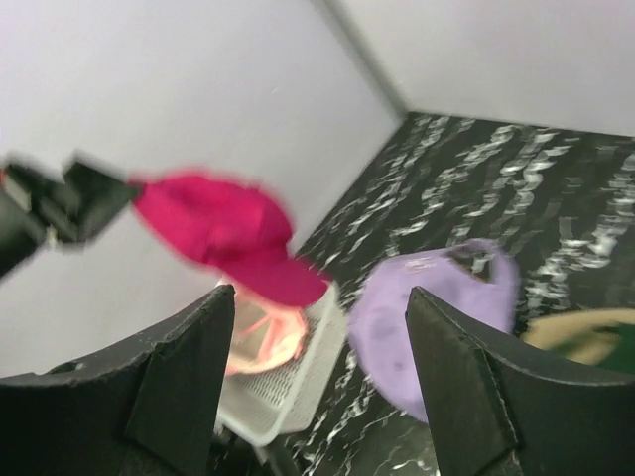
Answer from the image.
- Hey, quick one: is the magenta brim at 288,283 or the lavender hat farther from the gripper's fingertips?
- the magenta brim
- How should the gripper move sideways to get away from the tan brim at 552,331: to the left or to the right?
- left
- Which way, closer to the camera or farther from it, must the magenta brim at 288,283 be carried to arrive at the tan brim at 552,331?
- closer
